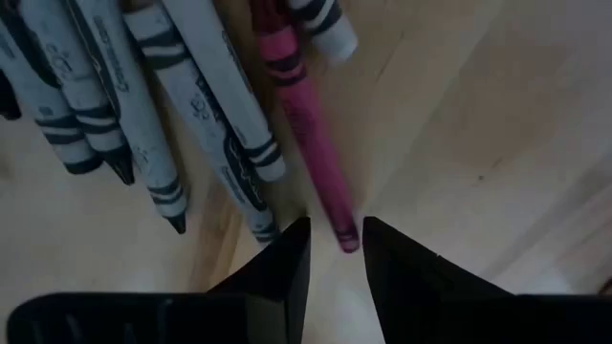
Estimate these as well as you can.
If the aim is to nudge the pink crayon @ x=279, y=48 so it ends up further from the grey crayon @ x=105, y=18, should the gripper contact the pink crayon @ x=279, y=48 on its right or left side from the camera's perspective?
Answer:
left
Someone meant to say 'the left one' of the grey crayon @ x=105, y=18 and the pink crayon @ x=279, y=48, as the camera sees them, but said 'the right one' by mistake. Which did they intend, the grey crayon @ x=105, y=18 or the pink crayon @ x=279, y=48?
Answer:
the grey crayon
